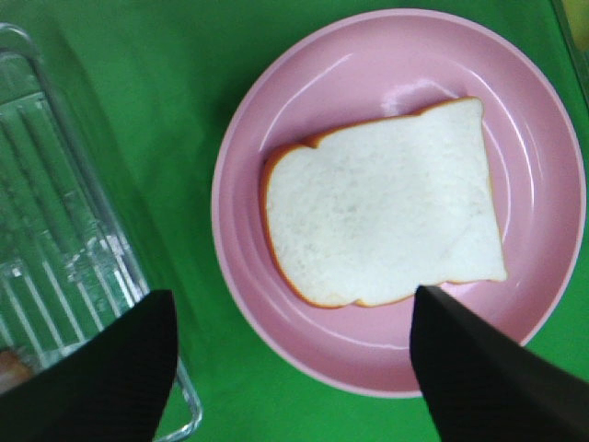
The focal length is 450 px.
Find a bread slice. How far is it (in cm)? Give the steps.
Position in the image: (377, 206)
Opposite edges: (266, 233), (490, 187)
Apparent size = √((490 - 266)² + (233 - 187)²) = 229 px
True size ≈ 12.8 cm
Distance from the camera = focal length · true size / apparent size = 450 · 12.8 / 229 = 25.2 cm
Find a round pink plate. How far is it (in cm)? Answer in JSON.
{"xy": [393, 62], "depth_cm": 25.4}
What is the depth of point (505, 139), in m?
0.271
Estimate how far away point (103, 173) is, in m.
0.243
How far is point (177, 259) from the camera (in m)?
0.253
